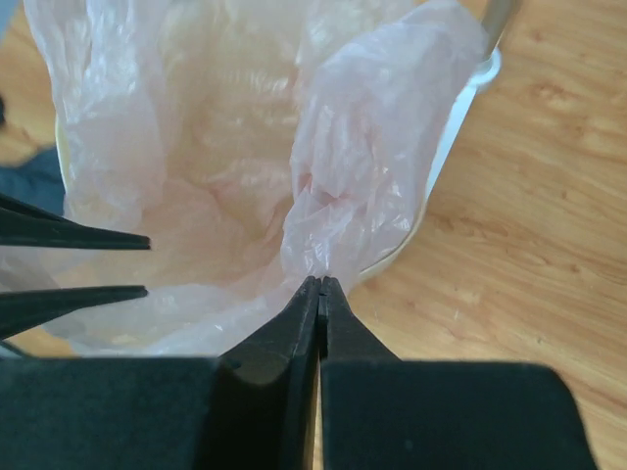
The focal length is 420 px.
Could you estimate how far the surface at (604, 336) is from the camera? around 430 millimeters
Please report the distance between the lens and the surface at (601, 433). around 420 millimeters
Check which of the surface at (404, 382) and the surface at (449, 219) is farther from the camera. the surface at (449, 219)
Can you tell if the surface at (528, 197) is more than 710 millimeters away from the camera? (yes/no) no
